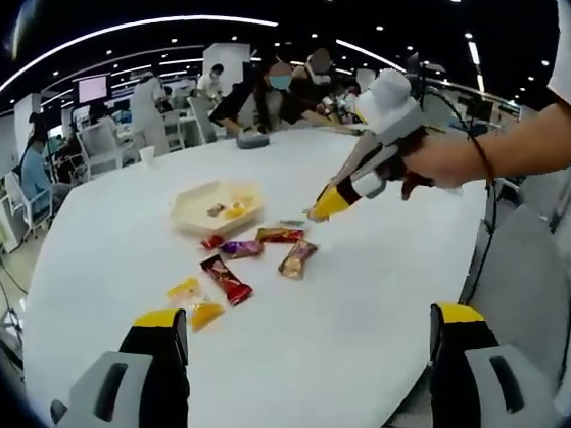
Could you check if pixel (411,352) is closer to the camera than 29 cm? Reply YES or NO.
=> YES.
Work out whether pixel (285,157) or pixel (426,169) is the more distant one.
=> Pixel (285,157).
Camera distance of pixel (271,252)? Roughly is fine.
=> Roughly 32 cm.
